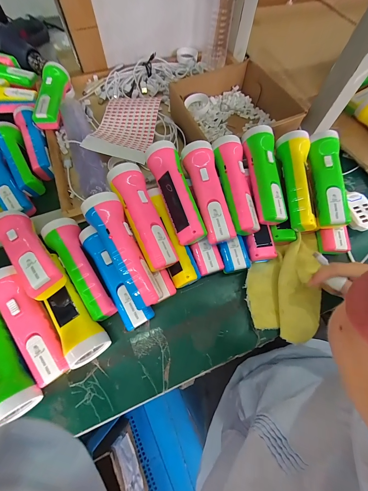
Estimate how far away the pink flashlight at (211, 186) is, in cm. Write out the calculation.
Opposite edges: (193, 142), (222, 242)
True size ≈ 16.4 cm
Apparent size = √((222 − 193)² + (242 − 142)²) = 104 px
Focal length ≈ 210 px
Distance from the camera = focal length × true size / apparent size = 210 × 16.4 / 104 = 33.1 cm
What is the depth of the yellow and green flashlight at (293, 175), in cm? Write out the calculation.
Opposite edges: (291, 131), (300, 232)
True size ≈ 16.4 cm
Apparent size = √((300 − 291)² + (232 − 131)²) = 101 px
Distance from the camera = focal length × true size / apparent size = 210 × 16.4 / 101 = 34.1 cm
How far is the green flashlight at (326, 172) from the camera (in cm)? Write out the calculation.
Opposite edges: (321, 132), (335, 226)
True size ≈ 15.7 cm
Apparent size = √((335 − 321)² + (226 − 132)²) = 95 px
Distance from the camera = focal length × true size / apparent size = 210 × 15.7 / 95 = 34.7 cm
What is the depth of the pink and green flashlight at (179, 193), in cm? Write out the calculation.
Opposite edges: (154, 142), (196, 242)
True size ≈ 16.7 cm
Apparent size = √((196 − 154)² + (242 − 142)²) = 108 px
Distance from the camera = focal length × true size / apparent size = 210 × 16.7 / 108 = 32.5 cm
